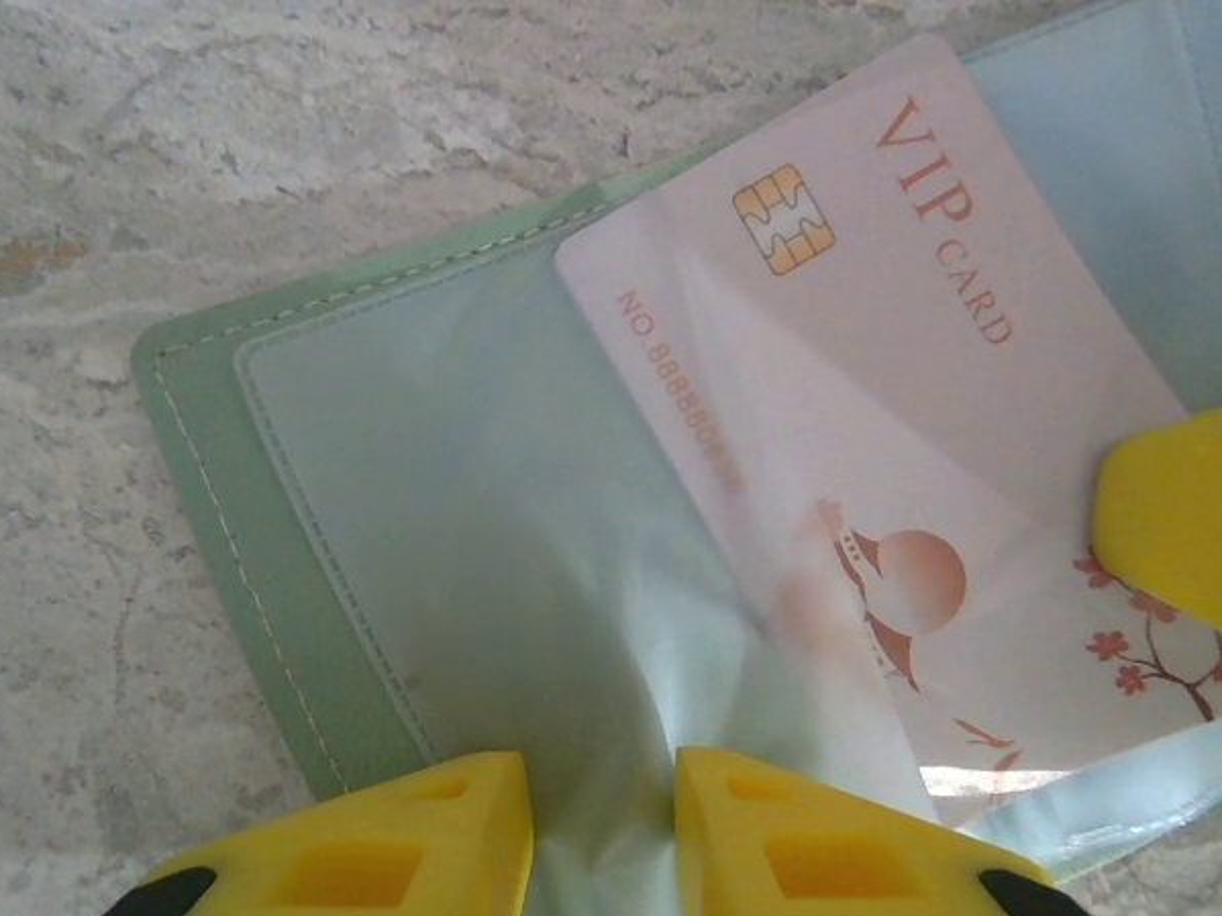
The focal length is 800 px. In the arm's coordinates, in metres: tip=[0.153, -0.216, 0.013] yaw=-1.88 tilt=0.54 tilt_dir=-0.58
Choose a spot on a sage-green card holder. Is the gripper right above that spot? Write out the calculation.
Sage-green card holder: at (227, 470)
Where the gripper would land: (593, 790)
Offset right in the picture ≈ -0.042 m
Offset up in the picture ≈ 0.037 m
Picture right, in the arm's axes = (cos(yaw), sin(yaw)) = (cos(-1.88), sin(-1.88)) = (-0.304, -0.953)
Picture up, in the arm's axes = (-sin(yaw), cos(yaw)) = (0.953, -0.304)
Move = offset right × picture right + offset up × picture up = -0.042 × (-0.304, -0.953) + 0.037 × (0.953, -0.304) = (0.048, 0.029) m
Target = tip + move = (0.153, -0.216) + (0.048, 0.029) = (0.201, -0.187) m
Distance to move = √(0.048² + 0.029²) = 0.056 m
Lined up (within 0.02 m)? 0.056 ≥ 0.02, so no
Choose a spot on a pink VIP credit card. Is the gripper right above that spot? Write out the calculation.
Pink VIP credit card: at (880, 406)
Where the gripper would land: (593, 790)
Offset right in the picture ≈ 0.034 m
Offset up in the picture ≈ 0.044 m
Picture right, in the arm's axes = (cos(yaw), sin(yaw)) = (cos(-1.88), sin(-1.88)) = (-0.304, -0.953)
Picture up, in the arm's axes = (-sin(yaw), cos(yaw)) = (0.953, -0.304)
Move = offset right × picture right + offset up × picture up = 0.034 × (-0.304, -0.953) + 0.044 × (0.953, -0.304) = (0.032, -0.046) m
Target = tip + move = (0.153, -0.216) + (0.032, -0.046) = (0.185, -0.262) m
Distance to move = √(0.032² + (-0.046)²) = 0.056 m
Lined up (within 0.02 m)? 0.056 ≥ 0.02, so no
